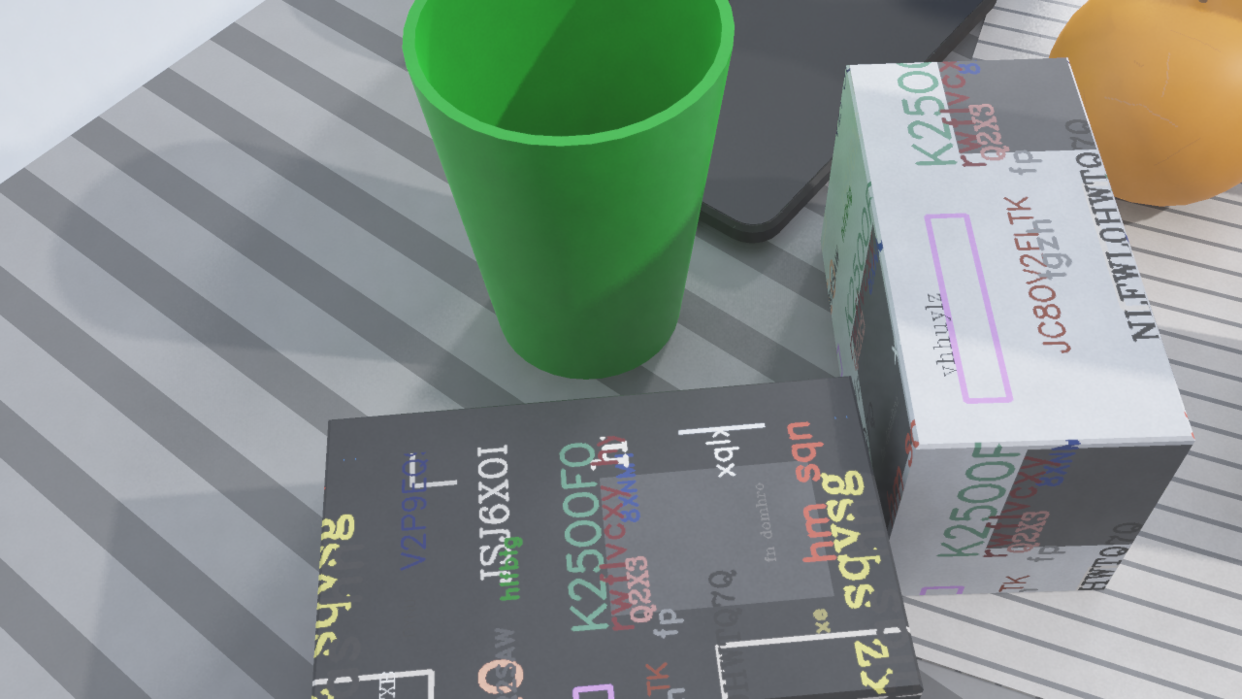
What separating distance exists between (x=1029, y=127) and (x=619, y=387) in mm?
135

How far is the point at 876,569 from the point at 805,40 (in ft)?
0.784

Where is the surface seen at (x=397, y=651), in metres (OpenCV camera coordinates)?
(-0.047, 0.063, 0.271)

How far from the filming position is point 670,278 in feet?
1.182

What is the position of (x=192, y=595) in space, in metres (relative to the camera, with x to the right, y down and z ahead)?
(-0.115, 0.066, 0.348)

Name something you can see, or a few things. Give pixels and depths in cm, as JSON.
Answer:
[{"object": "cup", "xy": [581, 201], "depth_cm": 31.1}]

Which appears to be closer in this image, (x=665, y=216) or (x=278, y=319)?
(x=665, y=216)

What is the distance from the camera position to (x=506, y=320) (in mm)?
378

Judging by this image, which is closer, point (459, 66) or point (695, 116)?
point (695, 116)

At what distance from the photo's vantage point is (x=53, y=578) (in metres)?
0.353

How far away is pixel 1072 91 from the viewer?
34.6cm

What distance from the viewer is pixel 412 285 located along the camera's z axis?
410mm

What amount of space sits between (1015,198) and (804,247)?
0.327ft

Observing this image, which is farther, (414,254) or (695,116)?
(414,254)

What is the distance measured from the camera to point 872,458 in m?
0.334

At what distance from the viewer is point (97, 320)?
15.95 inches

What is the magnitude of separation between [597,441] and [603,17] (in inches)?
4.91

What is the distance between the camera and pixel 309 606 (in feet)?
1.134
